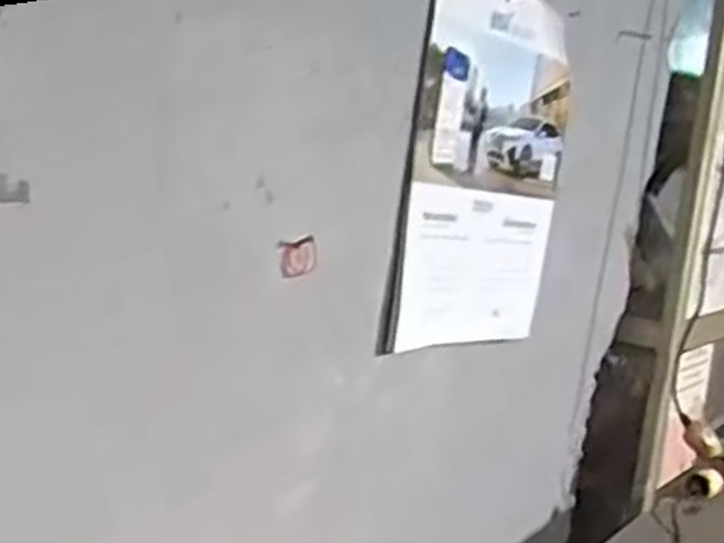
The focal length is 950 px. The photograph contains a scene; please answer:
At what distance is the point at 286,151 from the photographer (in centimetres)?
86.0

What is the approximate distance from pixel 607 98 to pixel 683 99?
0.689 ft

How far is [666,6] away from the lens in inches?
58.33

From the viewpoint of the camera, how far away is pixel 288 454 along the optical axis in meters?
0.952

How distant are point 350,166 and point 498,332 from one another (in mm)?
376

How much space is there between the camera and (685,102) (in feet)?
5.128

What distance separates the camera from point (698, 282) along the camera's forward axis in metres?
1.569

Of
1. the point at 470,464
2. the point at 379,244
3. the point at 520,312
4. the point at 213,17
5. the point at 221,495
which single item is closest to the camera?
the point at 213,17

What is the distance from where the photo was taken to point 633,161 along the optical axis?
152.7 centimetres

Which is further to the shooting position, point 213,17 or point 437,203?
point 437,203

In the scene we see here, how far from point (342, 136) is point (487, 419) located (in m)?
0.671

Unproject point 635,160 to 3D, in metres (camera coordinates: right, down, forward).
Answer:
(0.443, -0.181, 1.531)

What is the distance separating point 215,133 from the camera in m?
0.807

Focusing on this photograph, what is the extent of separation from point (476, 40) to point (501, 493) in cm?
72.8

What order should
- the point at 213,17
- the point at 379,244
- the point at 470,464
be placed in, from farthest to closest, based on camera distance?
the point at 470,464
the point at 379,244
the point at 213,17

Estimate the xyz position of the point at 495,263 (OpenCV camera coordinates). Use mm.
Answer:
(167, -10, 1189)

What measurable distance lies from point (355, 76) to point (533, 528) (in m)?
0.889

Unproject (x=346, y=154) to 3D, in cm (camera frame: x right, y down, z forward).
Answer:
(-1.5, -11.3, 91.9)

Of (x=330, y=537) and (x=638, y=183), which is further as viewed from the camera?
(x=638, y=183)

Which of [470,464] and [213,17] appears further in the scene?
[470,464]

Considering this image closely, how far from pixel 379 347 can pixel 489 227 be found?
23.8cm

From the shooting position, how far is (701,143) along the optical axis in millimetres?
1501

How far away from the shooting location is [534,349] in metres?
1.492
